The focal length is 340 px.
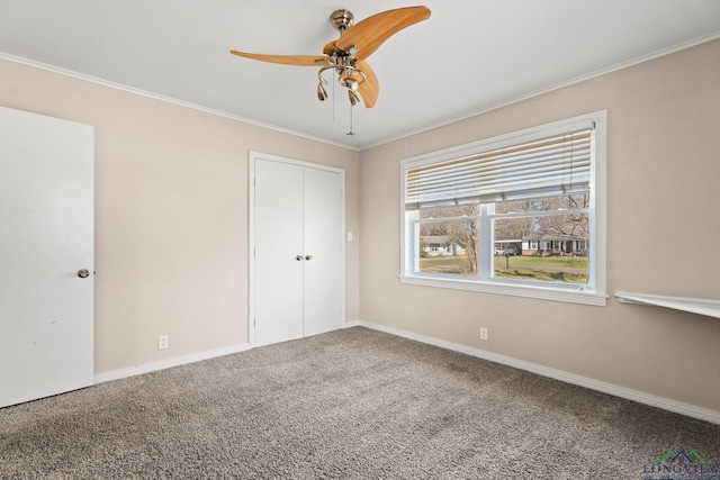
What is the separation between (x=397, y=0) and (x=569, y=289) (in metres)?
2.52

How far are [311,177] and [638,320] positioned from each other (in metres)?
3.43

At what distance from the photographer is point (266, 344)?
3.76 metres

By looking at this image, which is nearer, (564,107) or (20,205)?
(20,205)

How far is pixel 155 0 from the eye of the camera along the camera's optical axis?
1856 mm

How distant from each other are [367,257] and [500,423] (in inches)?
108

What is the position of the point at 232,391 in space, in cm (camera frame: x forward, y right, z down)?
(262, -98, 117)

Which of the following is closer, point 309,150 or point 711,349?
point 711,349

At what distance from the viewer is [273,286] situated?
152 inches

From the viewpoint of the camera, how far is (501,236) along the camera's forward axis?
3350 millimetres

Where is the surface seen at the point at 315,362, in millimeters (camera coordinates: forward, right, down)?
(3252, -425, 1173)

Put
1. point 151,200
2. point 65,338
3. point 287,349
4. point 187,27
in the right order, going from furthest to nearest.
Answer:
point 287,349
point 151,200
point 65,338
point 187,27

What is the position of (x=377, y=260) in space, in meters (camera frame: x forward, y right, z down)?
(4.47, 0.23, 0.27)

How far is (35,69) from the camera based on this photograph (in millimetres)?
2518

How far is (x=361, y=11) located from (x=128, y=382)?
127 inches

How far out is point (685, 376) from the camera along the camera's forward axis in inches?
89.1

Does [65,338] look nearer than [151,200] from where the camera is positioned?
Yes

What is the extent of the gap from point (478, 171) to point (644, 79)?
4.56 feet

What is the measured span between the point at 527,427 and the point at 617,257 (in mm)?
1426

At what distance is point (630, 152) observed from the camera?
2479 mm

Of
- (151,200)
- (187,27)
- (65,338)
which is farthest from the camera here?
(151,200)

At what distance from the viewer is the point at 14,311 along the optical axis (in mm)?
2354

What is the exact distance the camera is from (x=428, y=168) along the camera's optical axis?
3.95 meters
